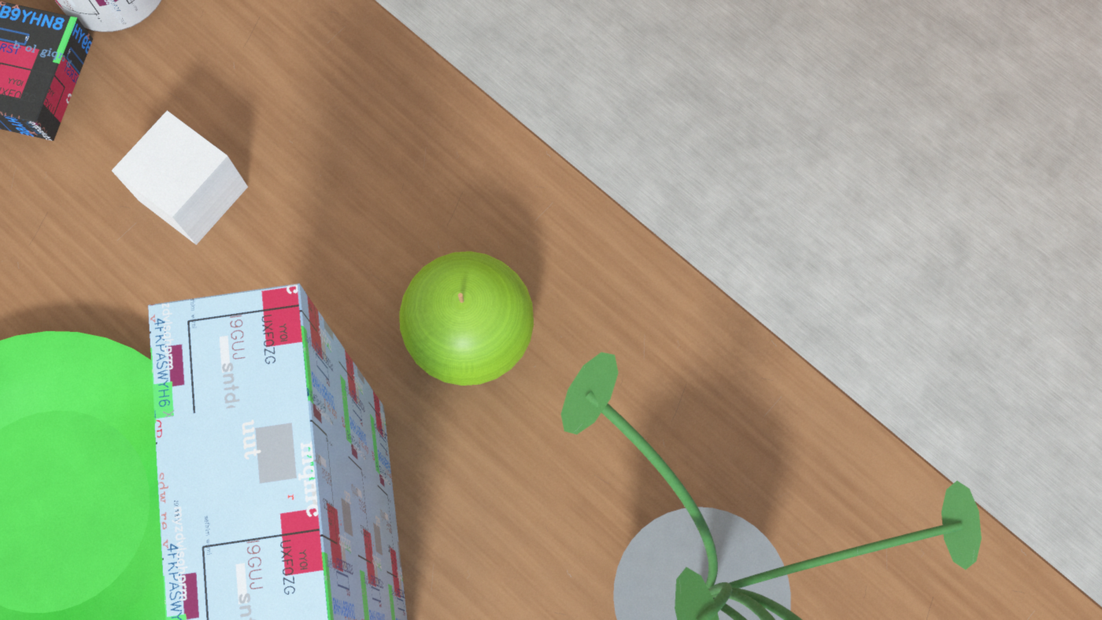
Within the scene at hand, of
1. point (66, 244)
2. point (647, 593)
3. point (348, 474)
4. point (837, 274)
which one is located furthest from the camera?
point (837, 274)

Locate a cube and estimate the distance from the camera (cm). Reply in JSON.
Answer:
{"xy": [181, 177], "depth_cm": 72.7}

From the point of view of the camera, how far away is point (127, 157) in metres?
0.731

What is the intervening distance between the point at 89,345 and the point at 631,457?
0.327 m

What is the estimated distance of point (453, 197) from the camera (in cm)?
77.4

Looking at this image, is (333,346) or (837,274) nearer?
(333,346)

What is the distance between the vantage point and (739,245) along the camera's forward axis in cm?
154.7

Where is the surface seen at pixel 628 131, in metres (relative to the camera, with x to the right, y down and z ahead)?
(0.100, -0.232, 1.593)

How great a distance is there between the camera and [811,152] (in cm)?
158.1

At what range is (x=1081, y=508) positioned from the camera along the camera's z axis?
4.752 feet

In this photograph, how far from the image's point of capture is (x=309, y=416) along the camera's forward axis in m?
0.488

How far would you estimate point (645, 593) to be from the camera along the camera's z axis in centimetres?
62.5

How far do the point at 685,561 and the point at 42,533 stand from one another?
0.373 m

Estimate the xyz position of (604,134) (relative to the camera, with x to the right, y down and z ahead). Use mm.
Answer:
(69, -226, 1592)

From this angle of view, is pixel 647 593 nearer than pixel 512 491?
Yes

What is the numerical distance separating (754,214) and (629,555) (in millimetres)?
985

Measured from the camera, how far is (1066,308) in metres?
1.518

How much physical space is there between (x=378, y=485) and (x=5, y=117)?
0.344 meters
